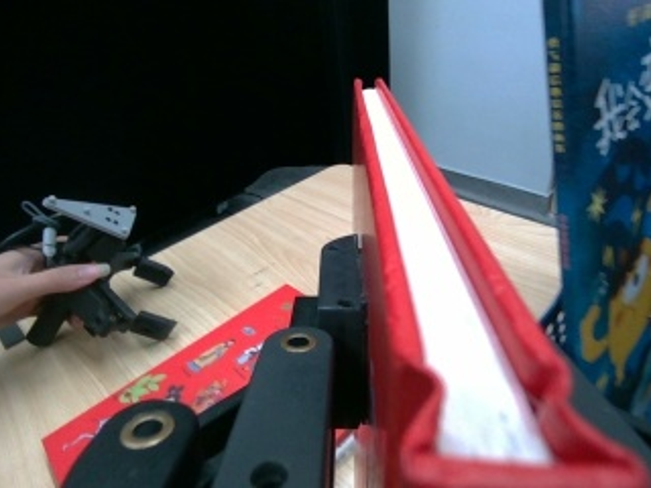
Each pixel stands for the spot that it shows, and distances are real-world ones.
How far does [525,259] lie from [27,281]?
49.0 centimetres

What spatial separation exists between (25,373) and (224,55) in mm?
1350

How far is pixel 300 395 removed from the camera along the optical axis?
6.5 centimetres

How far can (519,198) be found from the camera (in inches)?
65.40

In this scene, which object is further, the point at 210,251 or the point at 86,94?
the point at 86,94

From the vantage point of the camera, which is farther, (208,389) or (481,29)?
(481,29)

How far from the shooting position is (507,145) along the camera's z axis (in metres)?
1.607

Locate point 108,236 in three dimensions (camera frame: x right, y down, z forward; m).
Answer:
(-0.204, -0.007, 0.423)

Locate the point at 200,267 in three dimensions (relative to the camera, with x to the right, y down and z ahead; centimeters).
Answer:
(-15.6, 3.0, 56.0)

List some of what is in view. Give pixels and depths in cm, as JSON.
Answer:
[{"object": "blue picture book", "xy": [643, 204], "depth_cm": 24.4}]

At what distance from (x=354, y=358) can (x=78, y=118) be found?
1429 millimetres

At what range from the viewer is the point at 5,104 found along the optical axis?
3.742ft

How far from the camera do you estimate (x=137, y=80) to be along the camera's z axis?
4.459ft

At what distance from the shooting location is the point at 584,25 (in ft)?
0.576

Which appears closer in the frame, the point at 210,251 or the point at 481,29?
the point at 210,251

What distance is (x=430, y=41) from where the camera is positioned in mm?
1633

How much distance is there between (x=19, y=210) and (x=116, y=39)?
1.817ft

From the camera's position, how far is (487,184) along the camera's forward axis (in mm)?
1745
